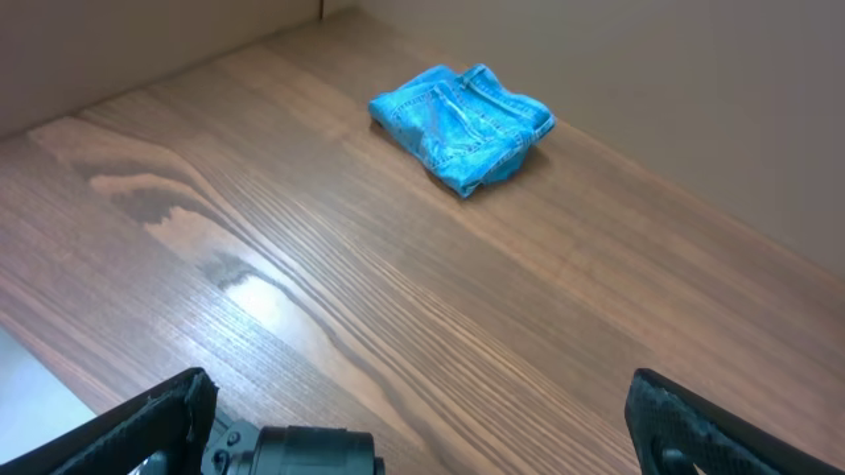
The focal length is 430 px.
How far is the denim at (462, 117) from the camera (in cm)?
69.2
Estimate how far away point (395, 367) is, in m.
0.443
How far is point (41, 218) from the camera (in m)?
0.453
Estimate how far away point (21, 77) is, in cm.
48.7
